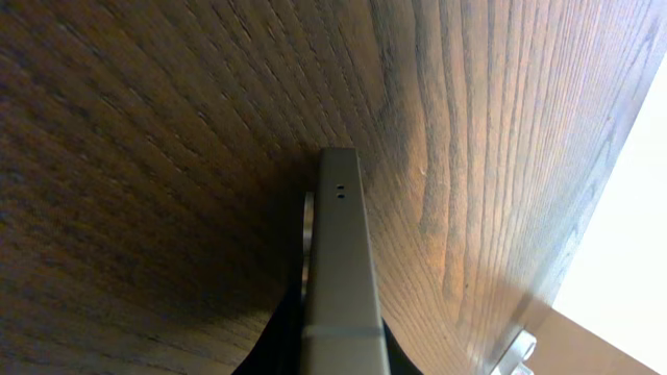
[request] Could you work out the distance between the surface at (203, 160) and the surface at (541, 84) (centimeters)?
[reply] About 16.1 cm.
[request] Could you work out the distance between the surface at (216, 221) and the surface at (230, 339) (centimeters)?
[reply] About 3.9 cm.
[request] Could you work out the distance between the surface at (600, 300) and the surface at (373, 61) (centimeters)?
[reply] About 99.9 cm.
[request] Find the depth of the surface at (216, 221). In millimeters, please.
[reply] I'd say 70 mm.
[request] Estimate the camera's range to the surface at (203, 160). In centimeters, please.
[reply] About 6.2 cm.
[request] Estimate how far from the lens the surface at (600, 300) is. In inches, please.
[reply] Roughly 31.5 in.
